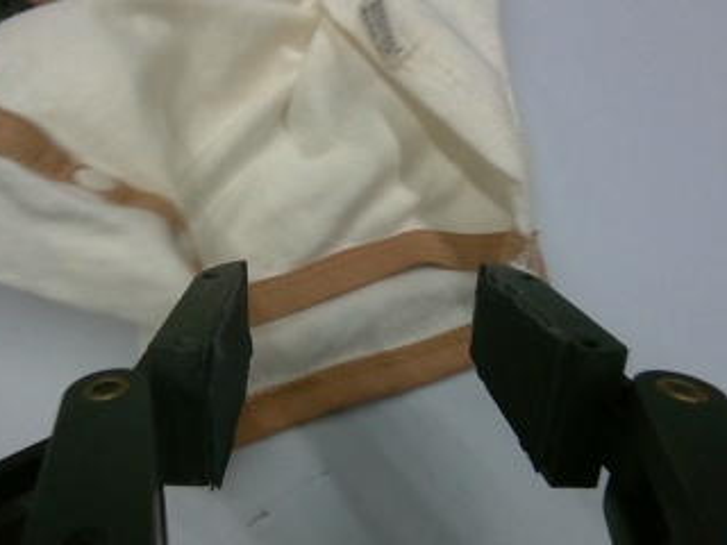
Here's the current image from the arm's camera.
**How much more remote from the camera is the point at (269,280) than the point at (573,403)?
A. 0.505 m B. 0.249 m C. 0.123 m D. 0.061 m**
D

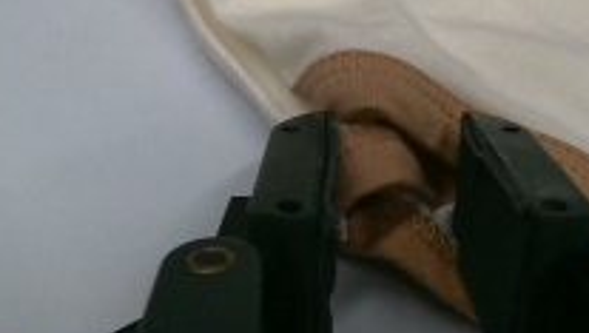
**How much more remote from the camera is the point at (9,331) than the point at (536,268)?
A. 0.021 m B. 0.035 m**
B

